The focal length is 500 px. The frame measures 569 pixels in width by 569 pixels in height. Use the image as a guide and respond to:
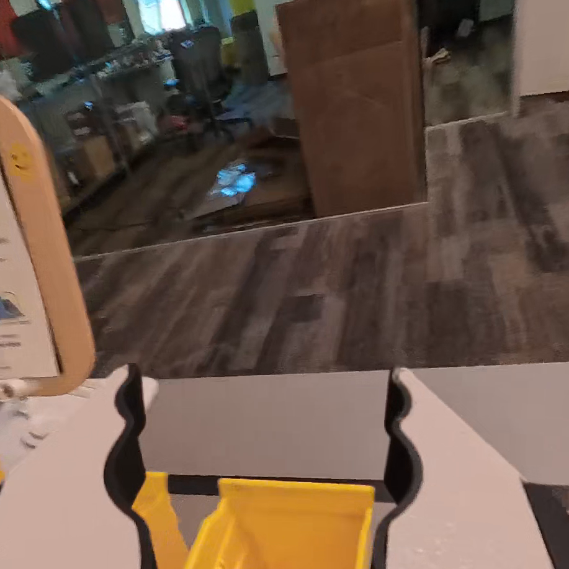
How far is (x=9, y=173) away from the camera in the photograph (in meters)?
0.40

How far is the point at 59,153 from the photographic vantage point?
402.5cm

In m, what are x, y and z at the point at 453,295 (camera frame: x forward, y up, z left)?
(1.962, -0.065, -0.641)

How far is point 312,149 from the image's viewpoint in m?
2.76

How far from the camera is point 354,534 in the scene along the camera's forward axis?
308 millimetres

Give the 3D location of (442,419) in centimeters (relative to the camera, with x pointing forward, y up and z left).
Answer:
(10.4, -2.9, -3.4)

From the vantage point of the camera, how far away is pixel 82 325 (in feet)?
1.35

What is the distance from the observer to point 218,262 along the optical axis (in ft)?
9.05

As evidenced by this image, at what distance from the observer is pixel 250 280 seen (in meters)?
2.49

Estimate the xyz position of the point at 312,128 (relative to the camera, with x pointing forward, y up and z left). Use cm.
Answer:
(271.1, 71.2, -13.0)

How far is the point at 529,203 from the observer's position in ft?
8.17

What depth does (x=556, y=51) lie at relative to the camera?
367.1 centimetres
